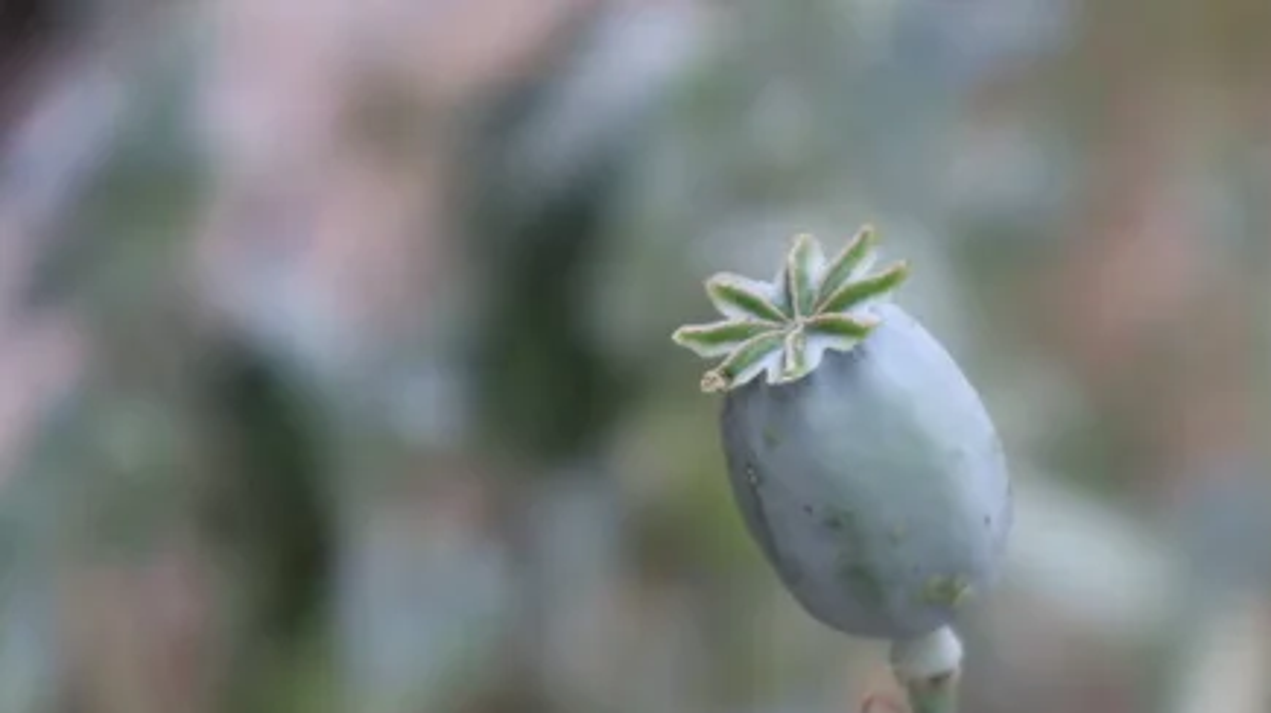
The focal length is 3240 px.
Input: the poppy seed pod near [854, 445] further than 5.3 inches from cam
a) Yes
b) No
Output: a
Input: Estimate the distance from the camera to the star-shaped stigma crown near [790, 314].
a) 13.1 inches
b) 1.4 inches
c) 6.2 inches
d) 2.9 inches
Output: a
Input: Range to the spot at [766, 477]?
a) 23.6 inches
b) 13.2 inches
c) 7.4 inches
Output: b
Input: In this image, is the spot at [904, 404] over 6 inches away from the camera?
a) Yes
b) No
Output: a
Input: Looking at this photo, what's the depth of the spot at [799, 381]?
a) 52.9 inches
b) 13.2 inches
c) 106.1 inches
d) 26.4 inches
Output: b
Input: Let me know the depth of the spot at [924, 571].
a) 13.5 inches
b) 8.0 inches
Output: a
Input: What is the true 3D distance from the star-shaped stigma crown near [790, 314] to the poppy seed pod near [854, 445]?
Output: 0.6 inches
